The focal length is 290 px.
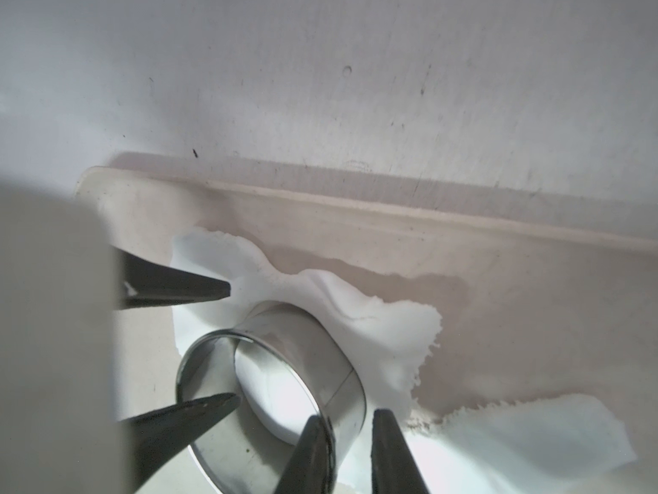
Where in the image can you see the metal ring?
[301, 344]

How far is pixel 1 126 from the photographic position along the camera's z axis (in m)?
0.20

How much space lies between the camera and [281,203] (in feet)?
0.40

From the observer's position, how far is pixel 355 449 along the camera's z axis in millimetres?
119

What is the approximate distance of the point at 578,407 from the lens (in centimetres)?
8.8

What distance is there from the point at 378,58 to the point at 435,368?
0.10 metres

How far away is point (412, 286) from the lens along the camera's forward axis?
0.10 meters

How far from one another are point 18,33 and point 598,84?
11.43 inches

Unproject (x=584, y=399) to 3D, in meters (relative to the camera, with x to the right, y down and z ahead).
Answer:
(0.078, 0.043, 0.088)

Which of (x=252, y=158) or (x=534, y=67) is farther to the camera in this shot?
(x=252, y=158)

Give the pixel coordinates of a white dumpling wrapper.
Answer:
(278,401)

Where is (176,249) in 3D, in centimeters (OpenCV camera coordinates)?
(-7.6, 0.1, 14.2)

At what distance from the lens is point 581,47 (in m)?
0.08

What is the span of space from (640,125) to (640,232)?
2.6 cm

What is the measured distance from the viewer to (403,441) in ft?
0.24

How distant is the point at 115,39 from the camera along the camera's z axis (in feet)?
0.47

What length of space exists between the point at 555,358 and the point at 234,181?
13.4cm

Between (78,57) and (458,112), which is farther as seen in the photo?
(78,57)

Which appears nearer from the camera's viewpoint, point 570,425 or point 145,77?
point 570,425
